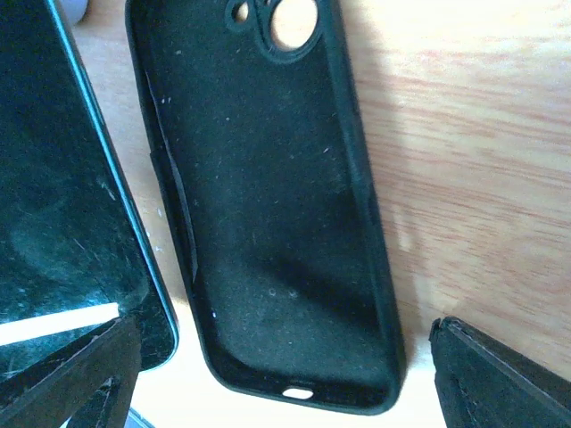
Q: is the spot at pixel 376,217 nearer to camera compared to the spot at pixel 120,113
Write 1 for yes and 0 for no.
A: 1
Q: Checking: how far is the spot at pixel 119,382 from my camera right now?
A: Somewhere near 3.3 in.
Q: Report the depth value at the spot at pixel 444,216.
A: That's 3.6 in.
